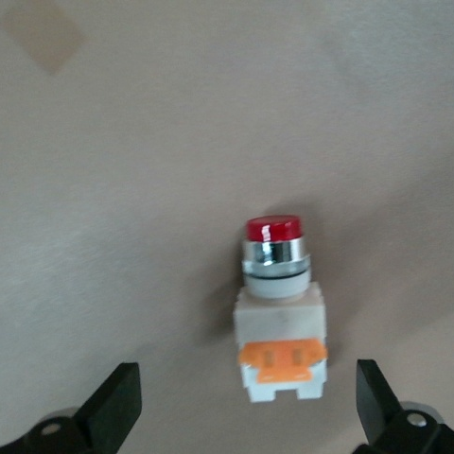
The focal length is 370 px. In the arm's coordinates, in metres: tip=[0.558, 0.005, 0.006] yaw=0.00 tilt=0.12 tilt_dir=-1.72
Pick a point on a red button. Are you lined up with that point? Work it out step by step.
Red button: pixel (282, 227)
Spot straight below the gripper: (250, 369)
Error right in the picture ~ 0.016 m
Error up in the picture ~ 0.065 m
Picture right, in the arm's axes = (cos(yaw), sin(yaw)) = (cos(0.00), sin(0.00)) = (1.000, 0.000)
Picture up, in the arm's axes = (-sin(yaw), cos(yaw)) = (0.000, 1.000)
Move = error right * picture right + error up * picture up = 0.016 * (1.000, 0.000) + 0.065 * (0.000, 1.000) = (0.016, 0.065) m
Target = tip + move = (0.558, 0.005) + (0.016, 0.065) = (0.574, 0.070) m
Distance to move = sqrt(0.016**2 + 0.065**2) = 0.067 m
Lined up (within 0.02 m)? 0.067 >= 0.02, so no
